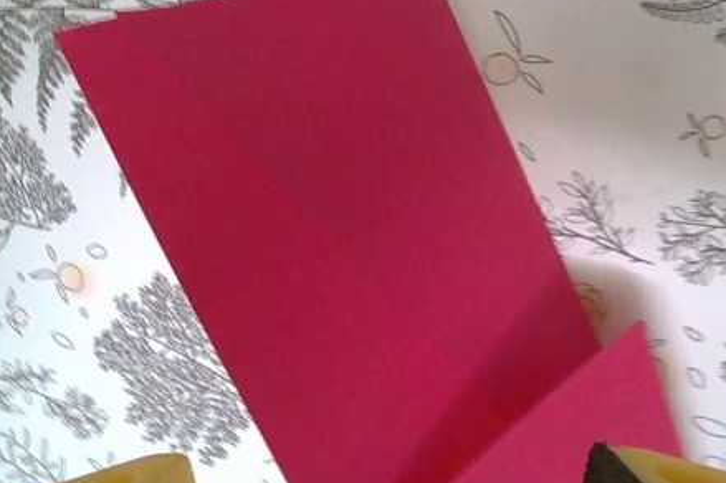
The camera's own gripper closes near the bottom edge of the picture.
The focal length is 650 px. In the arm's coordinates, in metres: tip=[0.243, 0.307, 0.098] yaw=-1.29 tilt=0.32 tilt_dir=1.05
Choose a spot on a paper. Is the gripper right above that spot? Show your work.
Paper: at (306, 134)
Where the gripper would land: (434, 369)
Error right in the image ≈ -0.025 m
Error up in the image ≈ 0.047 m
Image right, in the arm's axes = (cos(yaw), sin(yaw)) = (cos(-1.29), sin(-1.29)) = (0.277, -0.961)
Image up, in the arm's axes = (-sin(yaw), cos(yaw)) = (0.961, 0.277)
Move = error right × image right + error up × image up = -0.025 × (0.277, -0.961) + 0.047 × (0.961, 0.277) = (0.038, 0.037) m
Target = tip + move = (0.243, 0.307) + (0.038, 0.037) = (0.281, 0.344) m
Distance to move = √(0.038² + 0.037²) = 0.053 m
Lined up (within 0.02 m)? 0.053 ≥ 0.02, so no
